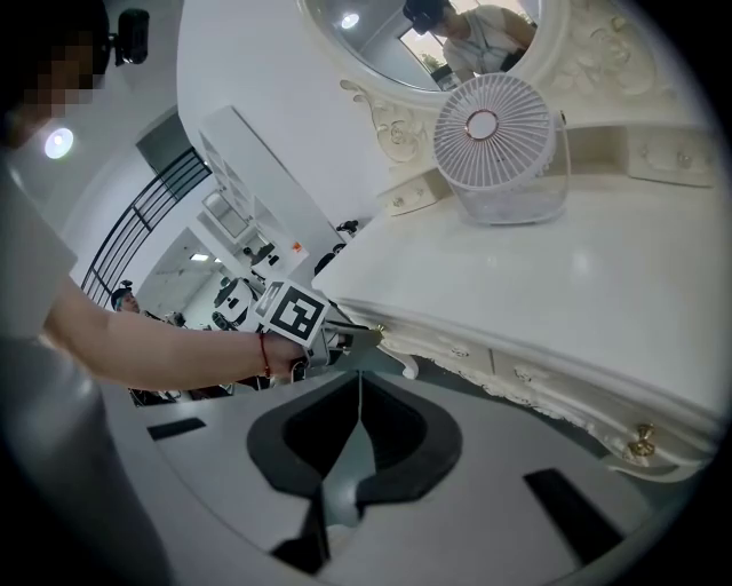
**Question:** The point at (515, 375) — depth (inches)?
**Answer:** 6.1

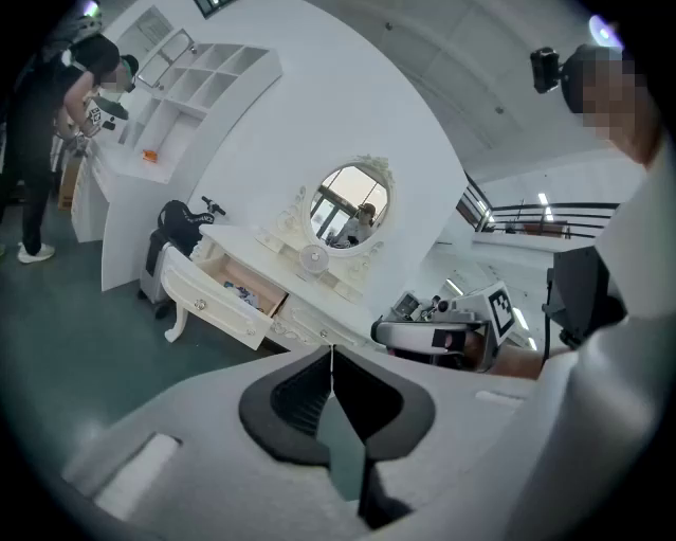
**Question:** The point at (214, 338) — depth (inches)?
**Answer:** 35.9

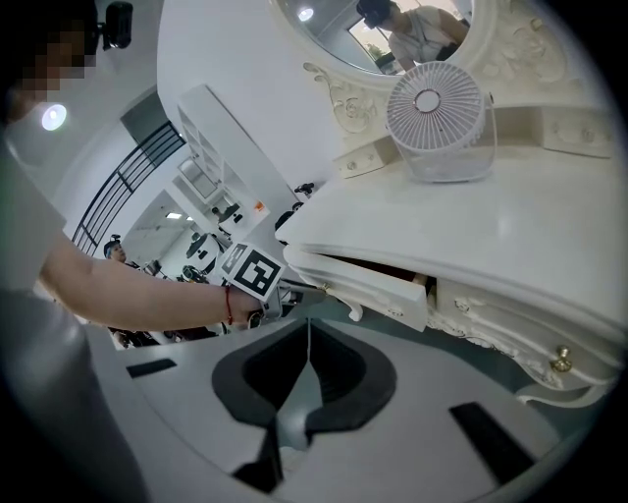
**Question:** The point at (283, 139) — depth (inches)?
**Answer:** 28.5

